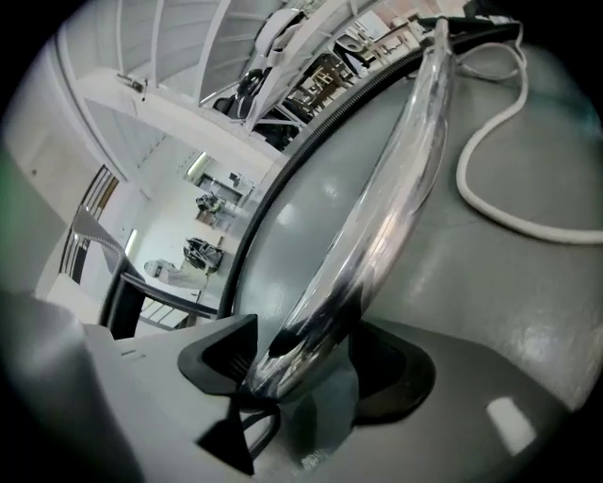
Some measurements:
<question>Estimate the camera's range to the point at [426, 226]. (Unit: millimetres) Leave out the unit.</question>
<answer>84</answer>
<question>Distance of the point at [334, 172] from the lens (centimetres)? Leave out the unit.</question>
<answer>21.3</answer>
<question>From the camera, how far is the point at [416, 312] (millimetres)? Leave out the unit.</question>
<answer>70</answer>
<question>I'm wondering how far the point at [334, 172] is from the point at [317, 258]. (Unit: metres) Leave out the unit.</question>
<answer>0.145</answer>
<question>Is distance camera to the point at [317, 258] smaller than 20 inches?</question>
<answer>Yes</answer>
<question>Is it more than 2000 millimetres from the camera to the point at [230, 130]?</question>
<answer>No</answer>
